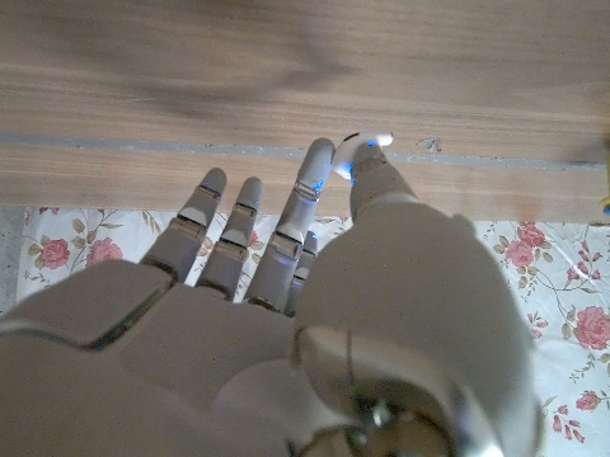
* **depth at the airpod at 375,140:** 134 mm
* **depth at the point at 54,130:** 206 mm
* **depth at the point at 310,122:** 211 mm
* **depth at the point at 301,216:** 141 mm
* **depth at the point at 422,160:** 291 mm
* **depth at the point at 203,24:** 127 mm
